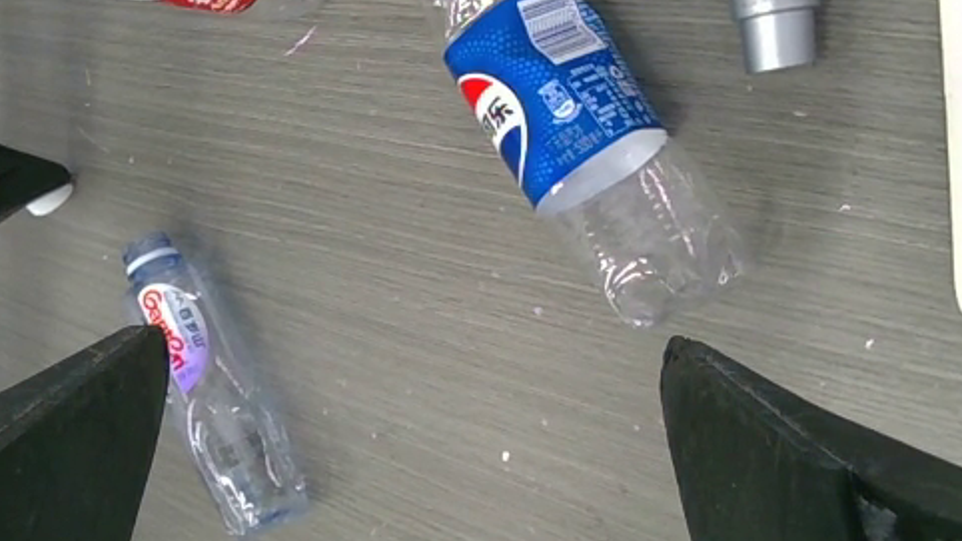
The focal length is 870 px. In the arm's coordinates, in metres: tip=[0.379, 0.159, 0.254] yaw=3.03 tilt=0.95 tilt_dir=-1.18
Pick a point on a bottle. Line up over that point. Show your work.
Bottle: at (599, 168)
Where the gripper would land: (717, 263)
Error right in the picture: about -0.041 m
Error up in the picture: about 0.034 m
Picture right, in the arm's axes = (cos(yaw), sin(yaw)) = (cos(3.03), sin(3.03)) = (-0.994, 0.111)
Picture up, in the arm's axes = (-sin(yaw), cos(yaw)) = (-0.111, -0.994)
Move = error right * picture right + error up * picture up = -0.041 * (-0.994, 0.111) + 0.034 * (-0.111, -0.994) = (0.037, -0.038) m
New position = tip + move = (0.379, 0.159) + (0.037, -0.038) = (0.416, 0.121) m
Distance to move = sqrt(0.037^2 + (-0.038)^2) = 0.053 m
Lined up before moving (within 0.02 m)? 0.053 >= 0.02, so no
